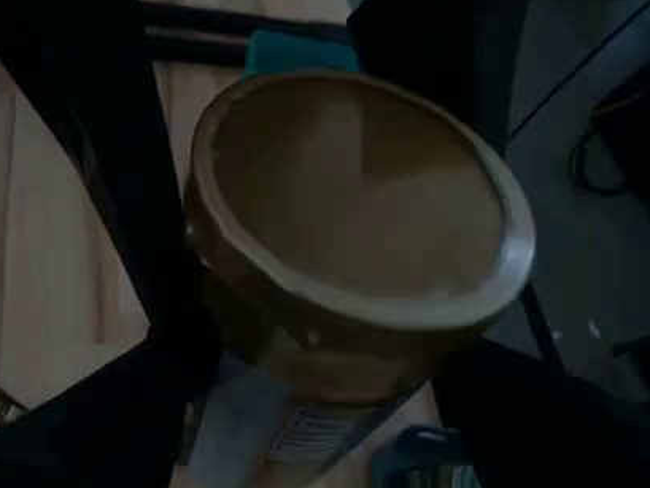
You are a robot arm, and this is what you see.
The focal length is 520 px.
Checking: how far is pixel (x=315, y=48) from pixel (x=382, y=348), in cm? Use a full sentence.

As the crow flies, pixel (x=315, y=48) to pixel (x=382, y=348) is 57.8 centimetres.

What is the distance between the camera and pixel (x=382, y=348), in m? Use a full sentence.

From the lens, pixel (x=382, y=348) is about 0.067 metres away.

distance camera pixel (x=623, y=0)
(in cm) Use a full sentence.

Pixel (x=623, y=0) has a depth from the camera of 293.8 centimetres.

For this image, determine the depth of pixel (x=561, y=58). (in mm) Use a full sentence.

Pixel (x=561, y=58) sits 2480 millimetres from the camera.

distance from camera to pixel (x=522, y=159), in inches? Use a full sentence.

Pixel (x=522, y=159) sits 81.1 inches from the camera.

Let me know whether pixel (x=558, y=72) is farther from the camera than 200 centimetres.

yes

